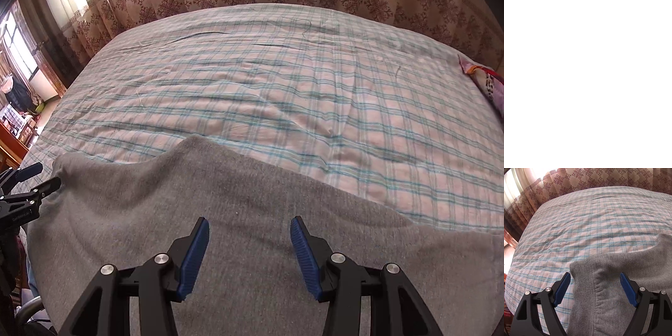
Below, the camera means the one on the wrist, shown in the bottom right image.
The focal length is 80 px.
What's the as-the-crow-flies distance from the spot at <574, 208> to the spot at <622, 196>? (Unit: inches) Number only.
11.3

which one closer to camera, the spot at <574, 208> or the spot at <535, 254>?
spot at <535, 254>

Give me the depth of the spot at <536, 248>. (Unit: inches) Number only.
10.8

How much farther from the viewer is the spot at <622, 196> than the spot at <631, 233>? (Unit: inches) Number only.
5.5

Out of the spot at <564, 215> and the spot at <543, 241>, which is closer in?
spot at <543, 241>

